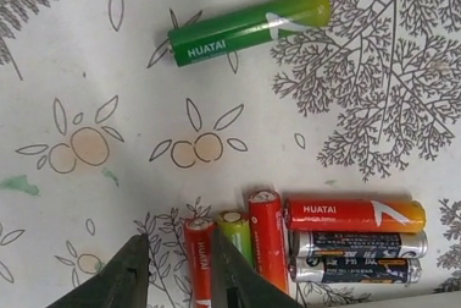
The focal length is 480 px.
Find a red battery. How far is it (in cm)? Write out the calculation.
Pixel: (265, 204)
Edge pixels: (253, 243), (284, 240)
Apparent size = sqrt((284 - 253)**2 + (243 - 240)**2) = 31 px
True size ~ 1.0 cm
Depth = focal length * true size / apparent size = 480 * 1.0 / 31 = 15.5 cm
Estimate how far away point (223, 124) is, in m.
0.15
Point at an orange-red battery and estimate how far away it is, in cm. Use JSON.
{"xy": [198, 229], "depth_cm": 15.3}
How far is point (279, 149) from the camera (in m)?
0.15
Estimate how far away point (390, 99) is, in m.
0.14
